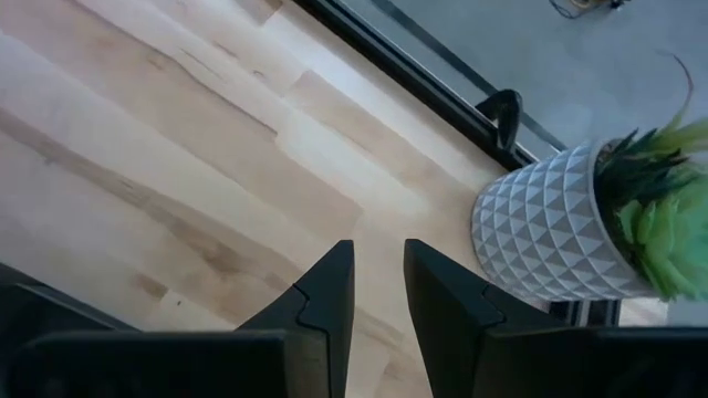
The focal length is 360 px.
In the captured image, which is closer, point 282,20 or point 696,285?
point 696,285

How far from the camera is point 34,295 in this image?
0.701ft

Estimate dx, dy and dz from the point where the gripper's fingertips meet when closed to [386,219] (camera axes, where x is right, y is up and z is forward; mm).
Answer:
(21, -1, 219)

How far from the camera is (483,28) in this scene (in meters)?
1.865

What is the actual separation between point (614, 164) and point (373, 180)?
18.5 cm

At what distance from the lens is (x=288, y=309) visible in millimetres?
64

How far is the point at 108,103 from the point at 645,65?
10.482 ft

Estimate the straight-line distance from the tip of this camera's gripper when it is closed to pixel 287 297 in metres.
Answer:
0.047

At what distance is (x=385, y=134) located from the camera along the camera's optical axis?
35.2cm

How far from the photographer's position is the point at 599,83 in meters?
2.153

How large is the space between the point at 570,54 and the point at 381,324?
2411 millimetres

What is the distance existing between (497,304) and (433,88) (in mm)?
339

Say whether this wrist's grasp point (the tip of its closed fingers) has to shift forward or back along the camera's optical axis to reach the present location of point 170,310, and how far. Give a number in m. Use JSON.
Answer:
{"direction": "forward", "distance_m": 0.132}

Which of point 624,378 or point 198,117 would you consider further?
point 198,117

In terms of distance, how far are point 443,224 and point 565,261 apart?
0.111 meters

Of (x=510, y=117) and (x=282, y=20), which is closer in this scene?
(x=282, y=20)

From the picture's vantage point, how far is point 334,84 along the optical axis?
343mm

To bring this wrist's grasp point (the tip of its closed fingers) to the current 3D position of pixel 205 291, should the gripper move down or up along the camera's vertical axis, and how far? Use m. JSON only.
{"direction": "down", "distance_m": 0.048}

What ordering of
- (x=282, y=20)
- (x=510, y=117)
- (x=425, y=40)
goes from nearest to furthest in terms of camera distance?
(x=282, y=20)
(x=510, y=117)
(x=425, y=40)

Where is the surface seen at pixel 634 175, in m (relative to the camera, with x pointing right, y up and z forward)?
(0.193, 0.015, 0.244)

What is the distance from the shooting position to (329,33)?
0.356 metres

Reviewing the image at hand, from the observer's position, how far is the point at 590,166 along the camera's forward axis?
0.261 meters

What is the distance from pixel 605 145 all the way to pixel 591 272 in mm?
98

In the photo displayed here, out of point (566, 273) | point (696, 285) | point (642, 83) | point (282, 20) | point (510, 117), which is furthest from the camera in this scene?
point (642, 83)

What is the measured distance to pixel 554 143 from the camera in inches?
72.28

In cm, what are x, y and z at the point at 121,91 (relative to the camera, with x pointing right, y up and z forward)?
(-17.2, 7.9, 26.5)

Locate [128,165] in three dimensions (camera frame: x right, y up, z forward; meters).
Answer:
(-0.159, 0.023, 0.254)
